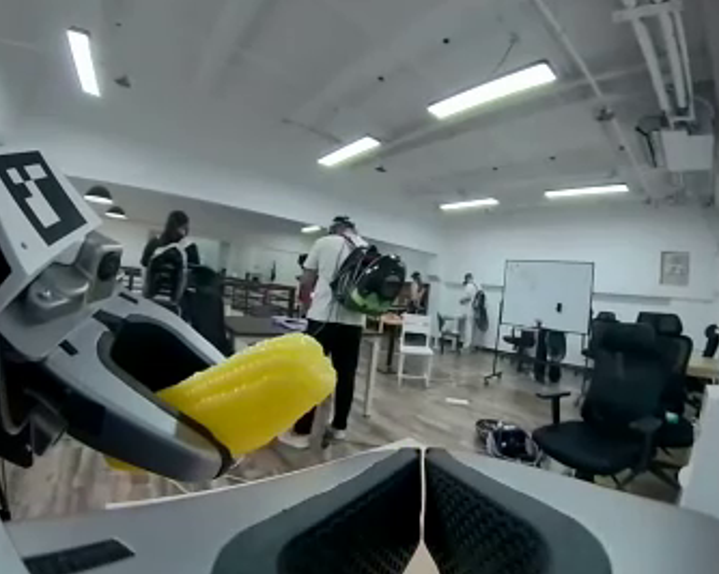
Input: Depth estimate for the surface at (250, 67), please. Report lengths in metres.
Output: The depth is 3.63 m.
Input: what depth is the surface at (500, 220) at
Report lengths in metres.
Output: Around 5.21 m.
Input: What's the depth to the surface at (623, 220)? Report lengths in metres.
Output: It's about 4.08 m away.
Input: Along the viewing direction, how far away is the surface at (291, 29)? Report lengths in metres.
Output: I'd estimate 2.90 m.
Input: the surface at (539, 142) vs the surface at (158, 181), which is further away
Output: I think the surface at (158, 181).
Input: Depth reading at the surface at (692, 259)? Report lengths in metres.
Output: It's roughly 3.26 m from the lens.
